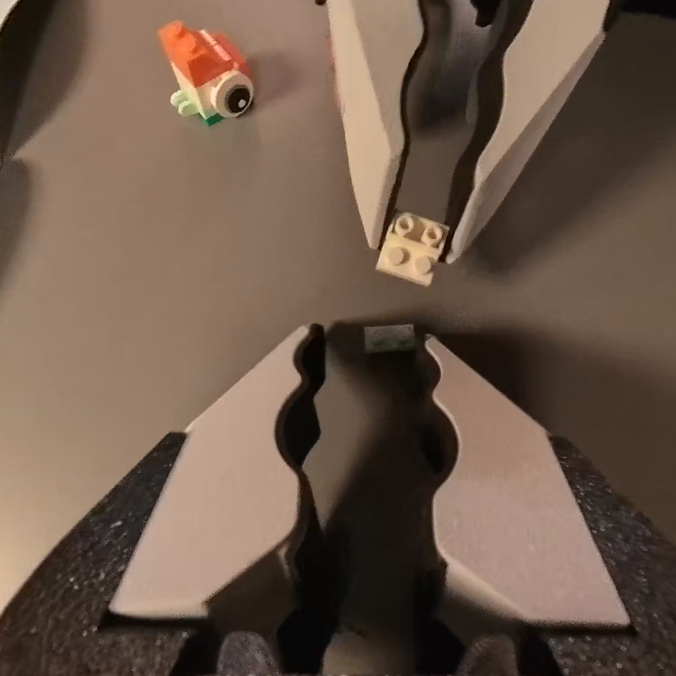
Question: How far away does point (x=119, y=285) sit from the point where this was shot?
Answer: 166 mm.

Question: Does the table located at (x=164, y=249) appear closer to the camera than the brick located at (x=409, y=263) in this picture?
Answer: No.

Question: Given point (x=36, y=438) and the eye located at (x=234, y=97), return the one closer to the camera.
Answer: Point (x=36, y=438).

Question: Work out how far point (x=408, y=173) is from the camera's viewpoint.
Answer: 182 mm.

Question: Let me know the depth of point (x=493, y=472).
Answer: 82 mm.

